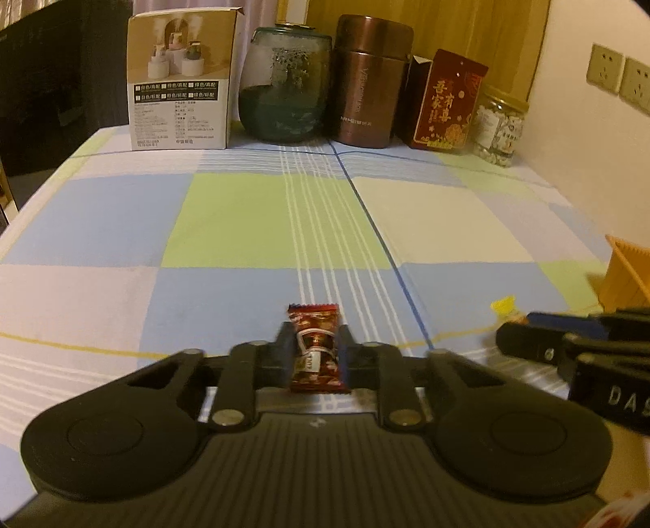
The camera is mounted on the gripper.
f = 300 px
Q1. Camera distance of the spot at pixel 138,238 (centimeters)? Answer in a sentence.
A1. The depth of the spot at pixel 138,238 is 21.8cm.

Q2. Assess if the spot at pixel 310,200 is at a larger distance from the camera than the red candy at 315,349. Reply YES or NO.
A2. YES.

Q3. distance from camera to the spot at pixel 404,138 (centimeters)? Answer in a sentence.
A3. The spot at pixel 404,138 is at a depth of 46.6cm.

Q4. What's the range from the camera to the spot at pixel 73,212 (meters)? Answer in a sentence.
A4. The z-distance from the camera to the spot at pixel 73,212 is 0.229m.

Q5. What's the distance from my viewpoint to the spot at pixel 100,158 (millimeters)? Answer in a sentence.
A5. The estimated depth of the spot at pixel 100,158 from the camera is 317mm.

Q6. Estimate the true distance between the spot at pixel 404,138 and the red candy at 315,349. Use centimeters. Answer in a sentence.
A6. As the crow flies, the spot at pixel 404,138 to the red candy at 315,349 is 42.9cm.

